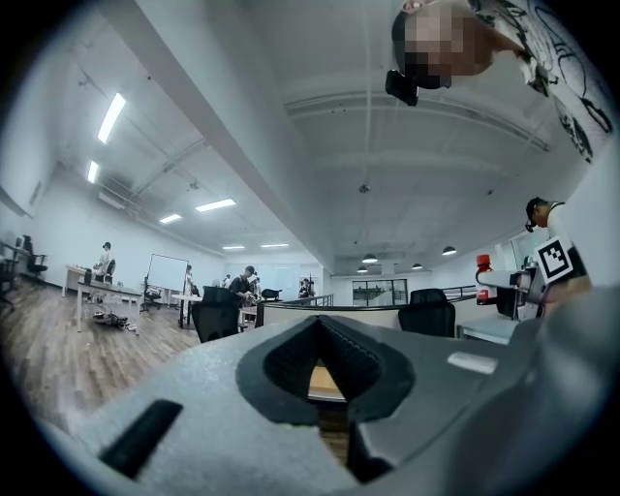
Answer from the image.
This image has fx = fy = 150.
Which is the far one, pixel (415, 148) or pixel (408, 171)? Answer: pixel (408, 171)
Say the depth of pixel (306, 197). Report lengths in m. Number only. Answer: 2.83
Distance of pixel (307, 127) relative to pixel (408, 171) (m)? Number only. Answer: 2.38
Which object lies further away from the lens, pixel (347, 256) or pixel (299, 184)? Answer: pixel (347, 256)
Tell me how far into the scene pixel (410, 318) sits, measured from the camera. Report lengths in m. Number only. Answer: 1.03
In this picture, how far from the camera is pixel (307, 127) (m)? Number only. Answer: 2.01
